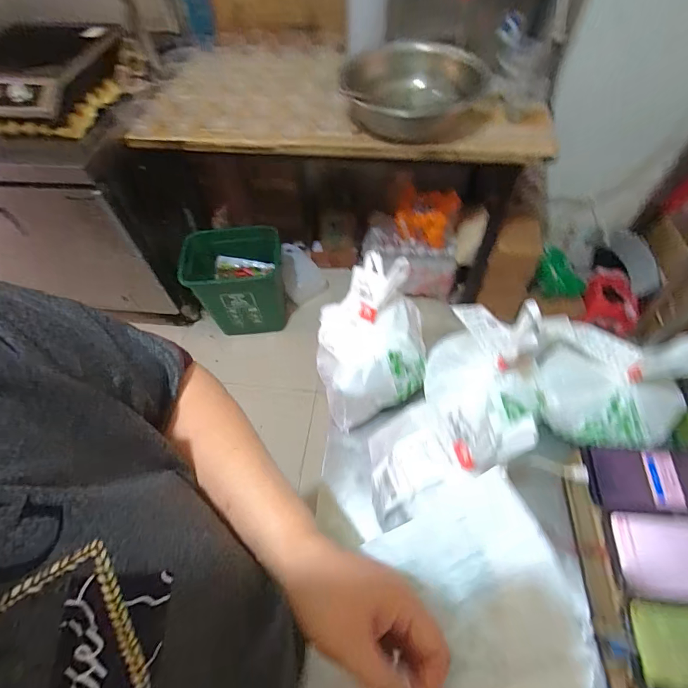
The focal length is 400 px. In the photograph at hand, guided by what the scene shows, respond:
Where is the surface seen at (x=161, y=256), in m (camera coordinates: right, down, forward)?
(-0.633, -0.303, 1.377)

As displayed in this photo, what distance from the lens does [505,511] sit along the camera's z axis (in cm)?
37.8

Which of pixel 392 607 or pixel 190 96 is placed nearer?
pixel 392 607

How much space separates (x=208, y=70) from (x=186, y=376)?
4.271ft

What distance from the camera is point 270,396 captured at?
159.1cm

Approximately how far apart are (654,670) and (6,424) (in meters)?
0.546

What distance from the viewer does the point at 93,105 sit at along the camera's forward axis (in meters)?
1.069

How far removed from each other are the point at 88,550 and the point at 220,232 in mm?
1406

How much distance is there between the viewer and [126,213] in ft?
3.992

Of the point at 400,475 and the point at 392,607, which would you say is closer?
the point at 392,607

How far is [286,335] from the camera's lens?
1653mm

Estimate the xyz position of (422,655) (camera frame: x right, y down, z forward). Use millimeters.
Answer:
(48, 191, 243)

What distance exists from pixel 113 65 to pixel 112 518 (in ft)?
4.566

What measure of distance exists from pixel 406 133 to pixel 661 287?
1051 mm

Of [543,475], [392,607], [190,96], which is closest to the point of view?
[392,607]

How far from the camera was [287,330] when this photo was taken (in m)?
1.664

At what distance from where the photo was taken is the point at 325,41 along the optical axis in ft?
3.861

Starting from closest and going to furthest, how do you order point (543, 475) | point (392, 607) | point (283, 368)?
point (392, 607), point (543, 475), point (283, 368)

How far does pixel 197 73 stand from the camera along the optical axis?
124.0cm

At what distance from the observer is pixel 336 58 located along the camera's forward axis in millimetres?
1152

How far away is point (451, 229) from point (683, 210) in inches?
27.70

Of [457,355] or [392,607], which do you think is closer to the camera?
[392,607]

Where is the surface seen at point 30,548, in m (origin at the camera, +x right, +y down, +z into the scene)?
(-0.137, 0.090, 0.173)
